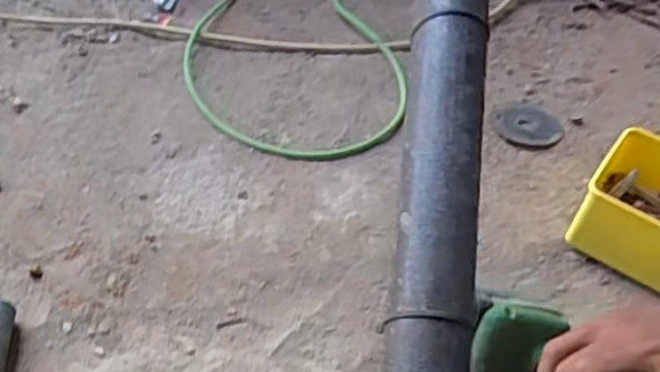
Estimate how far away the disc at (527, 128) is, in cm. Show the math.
Edges: (492, 125), (563, 125)
True size ≈ 7.8 cm
Size in pixels = 563 − 492 = 71 px
Focal length ≈ 700 px
Distance from the camera = focal length × true size ÷ size in pixels = 700 × 7.8 ÷ 71 = 76.9 cm
